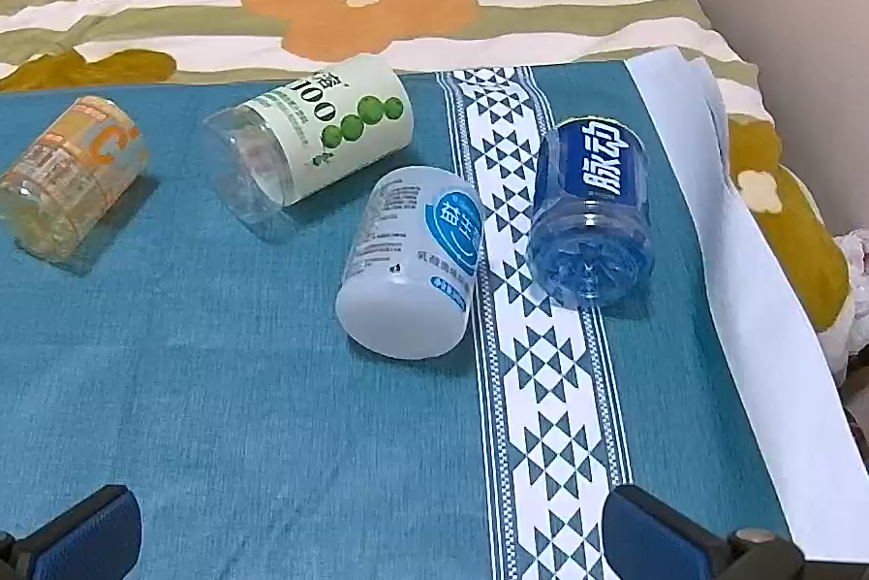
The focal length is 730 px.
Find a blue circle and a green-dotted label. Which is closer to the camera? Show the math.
Blue circle: pixel (455, 228), depth ≈ 32.6 cm
Green-dotted label: pixel (312, 145), depth ≈ 36.7 cm
Depths: 32.6 < 36.7
Answer: blue circle
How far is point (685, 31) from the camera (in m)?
0.762
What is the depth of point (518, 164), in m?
0.431
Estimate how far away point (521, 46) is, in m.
0.782
